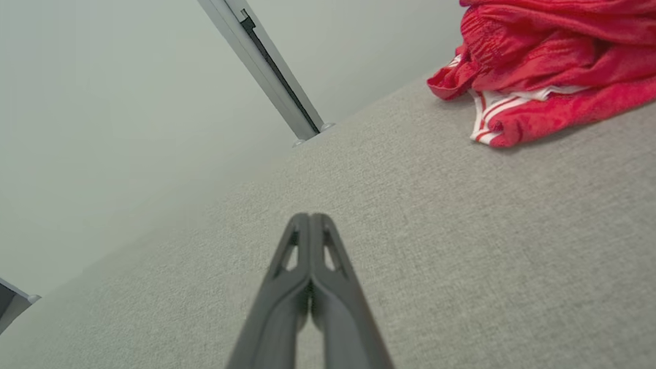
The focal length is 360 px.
Which lies at a shorter distance from the camera: the point at (339,7) or the point at (540,79)? point at (540,79)
how much deeper in the frame is the point at (424,139) than the point at (602,52)
(Unit: inches) Number only. 2.9
Does the point at (26,175) appear deeper in the image than the point at (241,306)? Reply YES or NO. YES
I want to know how far the red garment at (593,41) is from the camera. (Unit: inches) Number only. 8.8
What depth does the camera see the point at (448,17) at? (Unit: inches) Number only. 24.9
